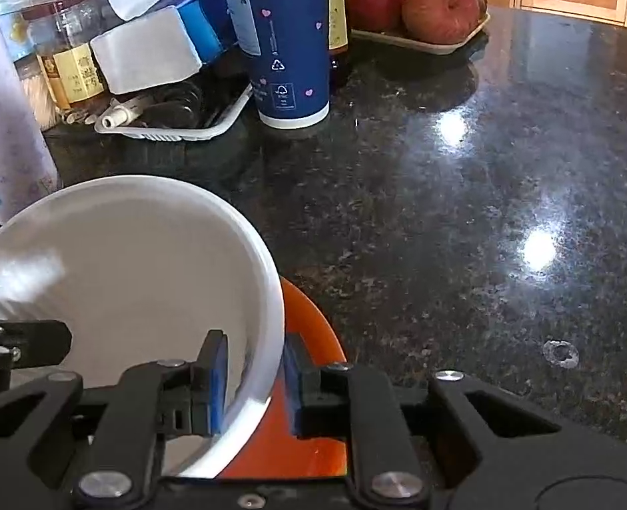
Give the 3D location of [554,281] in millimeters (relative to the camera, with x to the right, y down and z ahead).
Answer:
(148, 18, 280)

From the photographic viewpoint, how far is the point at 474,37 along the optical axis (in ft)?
1.78

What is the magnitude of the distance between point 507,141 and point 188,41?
10.76 inches

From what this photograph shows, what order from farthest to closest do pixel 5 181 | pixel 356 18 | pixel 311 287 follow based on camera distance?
pixel 356 18 → pixel 5 181 → pixel 311 287

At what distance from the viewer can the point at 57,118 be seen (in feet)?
1.48

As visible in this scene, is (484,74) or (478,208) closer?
(478,208)

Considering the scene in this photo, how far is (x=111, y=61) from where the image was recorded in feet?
1.29

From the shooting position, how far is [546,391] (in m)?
0.23

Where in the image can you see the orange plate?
[309, 336]

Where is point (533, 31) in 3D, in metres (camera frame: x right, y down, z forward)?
(0.295, -0.283, 0.557)

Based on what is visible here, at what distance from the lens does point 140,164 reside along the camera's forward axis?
400mm

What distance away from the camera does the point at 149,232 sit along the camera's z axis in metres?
0.19

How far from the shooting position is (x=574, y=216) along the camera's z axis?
1.040 feet

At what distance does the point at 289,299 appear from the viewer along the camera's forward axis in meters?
0.24

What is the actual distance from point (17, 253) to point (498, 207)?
11.57 inches

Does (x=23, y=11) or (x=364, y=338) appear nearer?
(x=364, y=338)

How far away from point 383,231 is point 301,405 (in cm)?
23.2

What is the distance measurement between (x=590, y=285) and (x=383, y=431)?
10.10 inches
